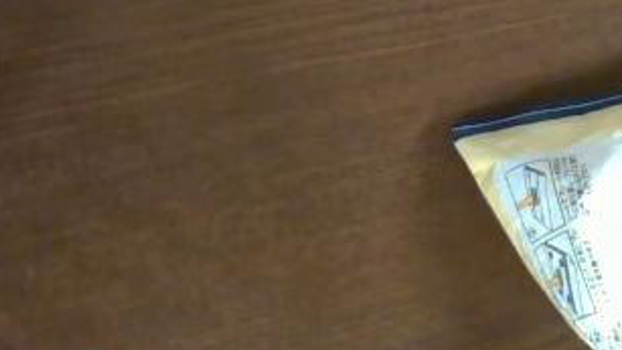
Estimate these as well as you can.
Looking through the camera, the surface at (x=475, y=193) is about 29.1 cm away.
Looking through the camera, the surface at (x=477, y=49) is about 29.6 cm away.
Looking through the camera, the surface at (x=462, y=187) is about 29.2 cm away.
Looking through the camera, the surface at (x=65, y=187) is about 31.9 cm away.
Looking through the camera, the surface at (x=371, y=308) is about 29.4 cm away.
